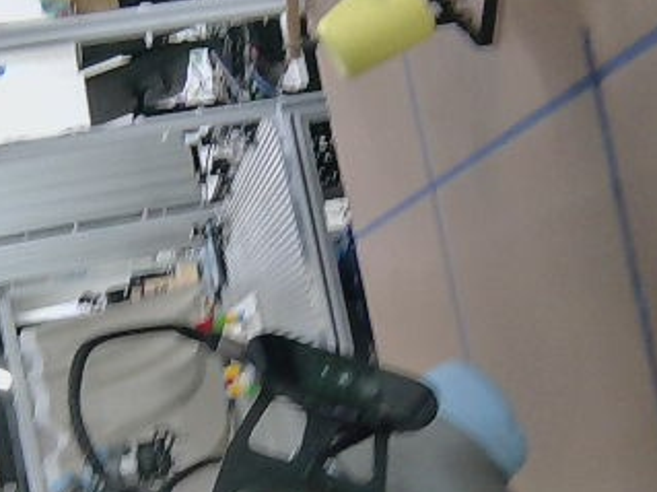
| the surface at (x=351, y=178) camera range | 1.458 m |
| the surface at (x=266, y=219) camera range | 2.493 m |
| the surface at (x=248, y=464) camera range | 0.378 m |
| the surface at (x=590, y=375) camera range | 0.819 m |
